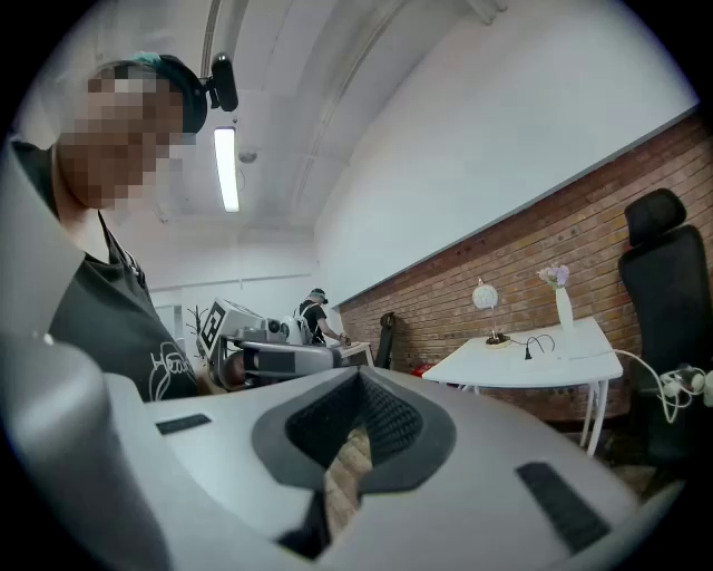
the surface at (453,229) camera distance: 99.4 centimetres
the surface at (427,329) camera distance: 141.4 centimetres
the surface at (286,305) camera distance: 261.3 centimetres
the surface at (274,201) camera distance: 236.1 centimetres
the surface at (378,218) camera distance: 162.0 centimetres
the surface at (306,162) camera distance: 186.3 centimetres
